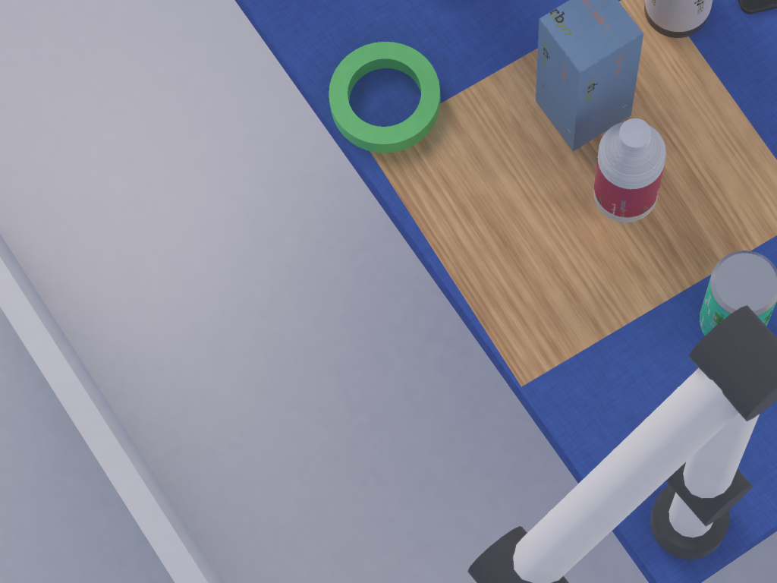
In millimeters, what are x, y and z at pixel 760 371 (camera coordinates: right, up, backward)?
(257, -55, -1455)

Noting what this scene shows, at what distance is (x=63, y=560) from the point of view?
9.567 feet

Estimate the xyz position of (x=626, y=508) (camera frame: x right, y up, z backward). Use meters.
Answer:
(0.176, -0.161, -1.558)

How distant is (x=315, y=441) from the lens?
2951 millimetres

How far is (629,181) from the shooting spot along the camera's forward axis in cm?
202.6

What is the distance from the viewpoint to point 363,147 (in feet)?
7.107

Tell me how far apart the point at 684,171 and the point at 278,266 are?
100.6 centimetres

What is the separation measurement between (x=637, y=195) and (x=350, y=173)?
106.1 centimetres

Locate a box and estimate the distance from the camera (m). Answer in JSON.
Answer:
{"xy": [587, 67], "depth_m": 1.972}

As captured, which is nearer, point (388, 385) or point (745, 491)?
point (745, 491)

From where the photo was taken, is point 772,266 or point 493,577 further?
point 772,266

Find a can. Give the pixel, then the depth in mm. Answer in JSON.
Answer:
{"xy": [740, 288], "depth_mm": 1976}

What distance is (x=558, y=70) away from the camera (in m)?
2.034

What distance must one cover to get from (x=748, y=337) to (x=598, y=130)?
0.711m

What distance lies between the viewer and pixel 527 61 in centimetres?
219.2

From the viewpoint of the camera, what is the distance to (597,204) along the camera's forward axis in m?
2.134

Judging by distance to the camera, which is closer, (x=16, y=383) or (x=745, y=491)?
(x=745, y=491)

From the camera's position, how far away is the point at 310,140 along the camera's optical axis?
10.150ft

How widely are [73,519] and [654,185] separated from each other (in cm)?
119.7
